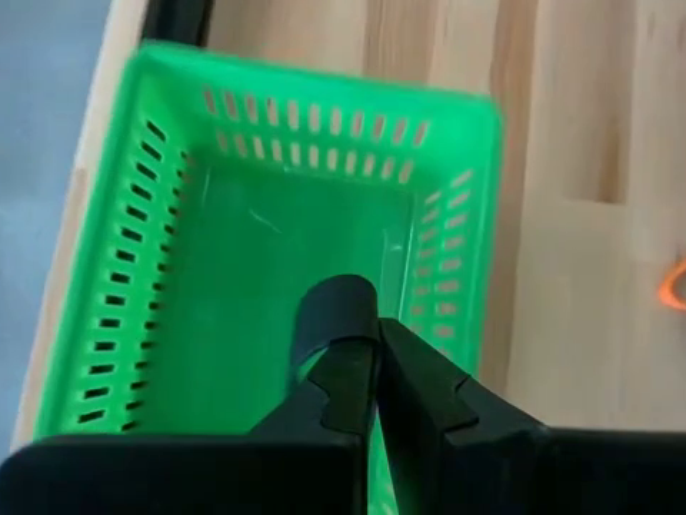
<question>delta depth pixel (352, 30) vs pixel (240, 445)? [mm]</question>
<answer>roughly 161 millimeters</answer>
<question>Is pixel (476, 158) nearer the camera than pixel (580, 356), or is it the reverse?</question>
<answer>pixel (476, 158)</answer>
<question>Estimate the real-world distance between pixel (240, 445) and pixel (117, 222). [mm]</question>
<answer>roughly 117 millimeters</answer>
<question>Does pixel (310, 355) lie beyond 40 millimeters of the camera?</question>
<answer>yes</answer>
